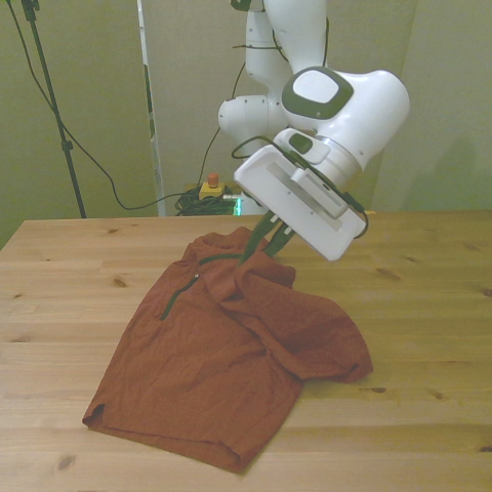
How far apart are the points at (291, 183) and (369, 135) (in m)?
0.120
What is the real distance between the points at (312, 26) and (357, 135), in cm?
26.7
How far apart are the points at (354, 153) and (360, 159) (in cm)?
1.4
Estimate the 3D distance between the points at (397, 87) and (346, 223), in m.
0.194
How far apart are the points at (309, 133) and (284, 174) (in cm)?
10.2
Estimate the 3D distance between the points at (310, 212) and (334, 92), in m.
0.169
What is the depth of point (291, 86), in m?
0.591
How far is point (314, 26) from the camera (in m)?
0.686
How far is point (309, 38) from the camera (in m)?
0.701
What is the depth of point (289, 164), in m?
0.563
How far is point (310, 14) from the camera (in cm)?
67.2
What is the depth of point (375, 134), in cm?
54.4
